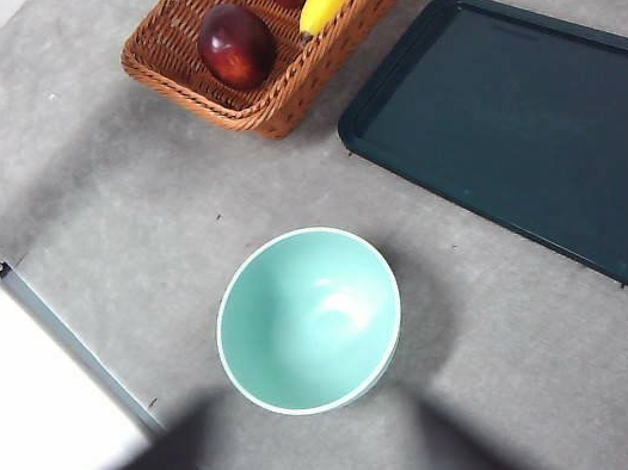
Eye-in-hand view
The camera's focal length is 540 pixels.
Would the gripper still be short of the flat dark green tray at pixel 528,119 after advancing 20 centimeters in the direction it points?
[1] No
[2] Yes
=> [2] Yes
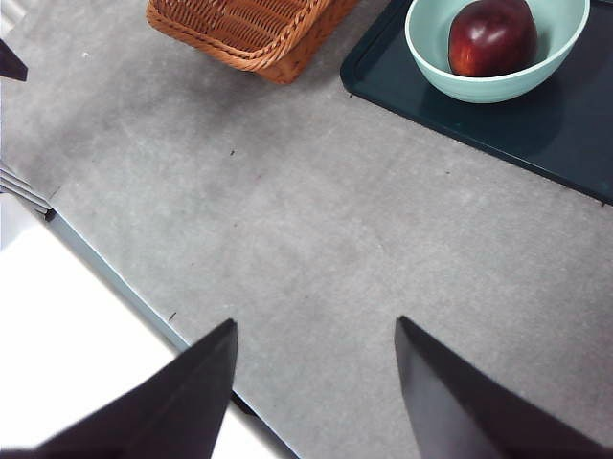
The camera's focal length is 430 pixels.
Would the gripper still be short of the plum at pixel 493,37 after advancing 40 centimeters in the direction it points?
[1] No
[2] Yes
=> [1] No
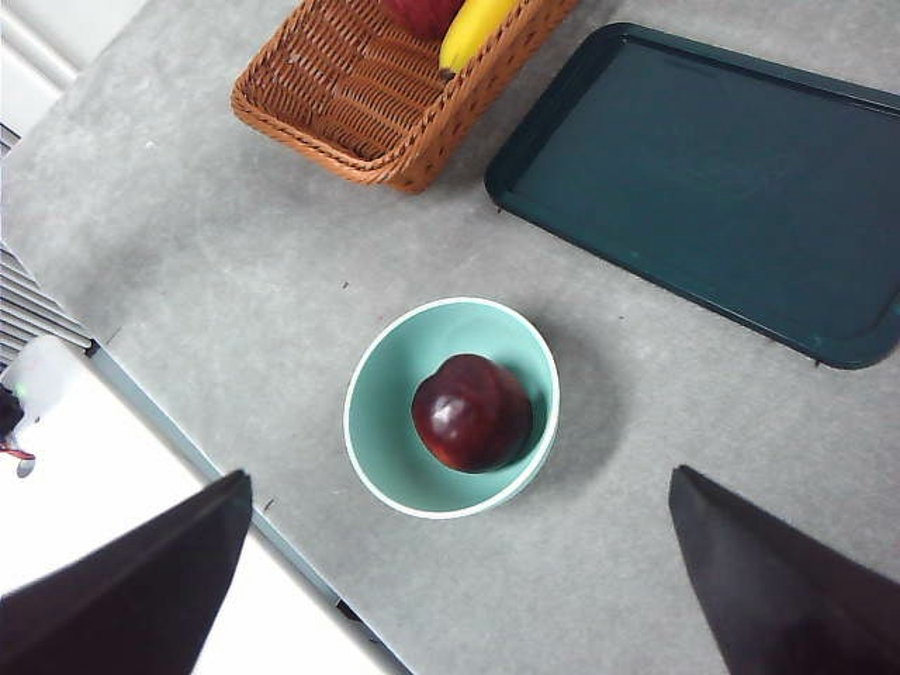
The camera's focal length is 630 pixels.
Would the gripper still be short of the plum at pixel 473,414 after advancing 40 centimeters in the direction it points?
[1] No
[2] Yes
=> [1] No
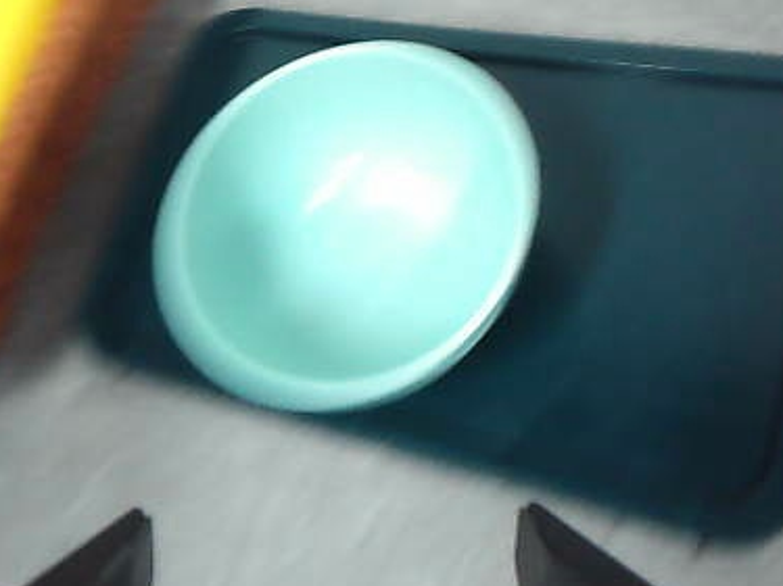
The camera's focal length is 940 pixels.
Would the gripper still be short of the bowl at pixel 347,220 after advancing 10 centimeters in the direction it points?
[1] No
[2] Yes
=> [2] Yes
